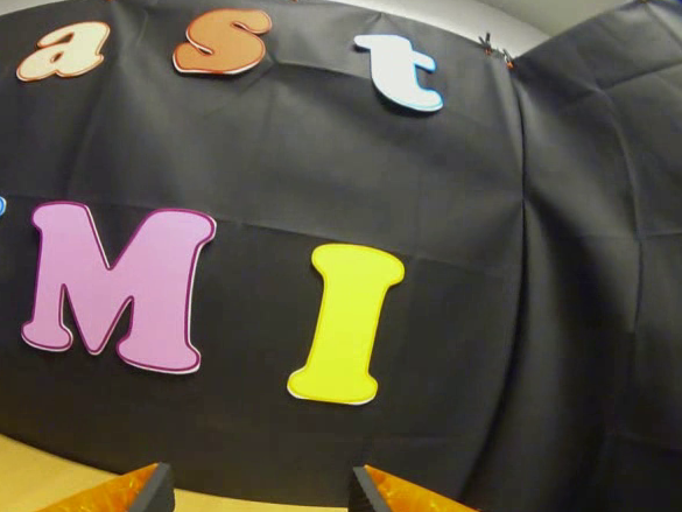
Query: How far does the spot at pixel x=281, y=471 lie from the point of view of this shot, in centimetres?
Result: 58.9 cm
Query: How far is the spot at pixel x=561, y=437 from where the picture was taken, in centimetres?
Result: 56.2 cm
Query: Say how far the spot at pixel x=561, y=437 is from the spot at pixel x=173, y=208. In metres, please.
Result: 0.879 m
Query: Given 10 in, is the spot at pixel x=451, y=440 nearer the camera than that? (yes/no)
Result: No
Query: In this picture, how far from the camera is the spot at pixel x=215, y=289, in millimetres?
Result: 584 mm
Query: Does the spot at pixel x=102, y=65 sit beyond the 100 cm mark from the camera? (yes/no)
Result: No
